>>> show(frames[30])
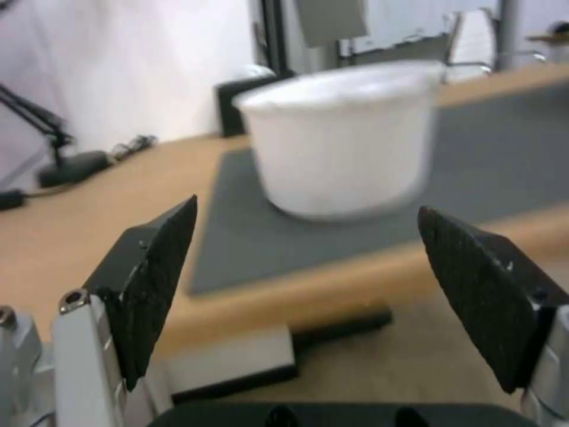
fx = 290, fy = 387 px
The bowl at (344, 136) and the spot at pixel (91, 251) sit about 30.9cm from each other.
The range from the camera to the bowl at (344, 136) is 24.5cm.
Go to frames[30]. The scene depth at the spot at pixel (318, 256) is 25.5cm.
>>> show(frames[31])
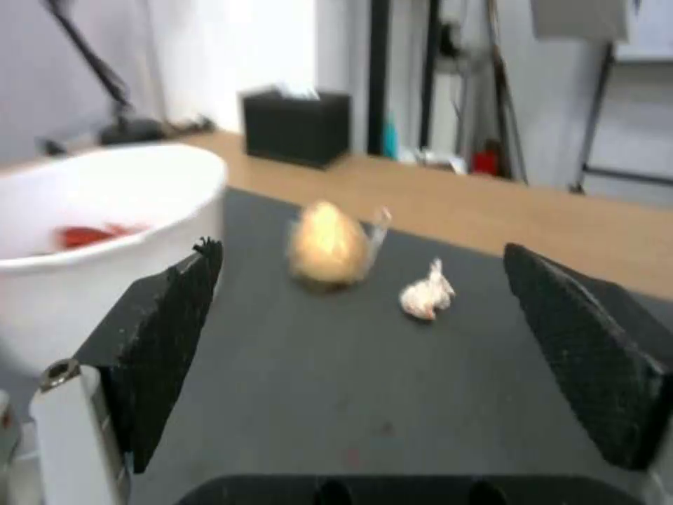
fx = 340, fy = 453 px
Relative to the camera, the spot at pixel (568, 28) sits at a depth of 144.7cm.
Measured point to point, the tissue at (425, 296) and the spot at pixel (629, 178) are 265.6cm apart.
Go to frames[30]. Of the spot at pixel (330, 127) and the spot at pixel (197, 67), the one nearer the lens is the spot at pixel (330, 127).
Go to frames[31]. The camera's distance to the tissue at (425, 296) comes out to 32.3cm.
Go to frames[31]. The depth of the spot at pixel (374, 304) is 34.8cm.
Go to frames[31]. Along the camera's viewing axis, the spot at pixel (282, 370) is 28.6cm out.
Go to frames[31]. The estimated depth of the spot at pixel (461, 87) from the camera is 161.0cm.
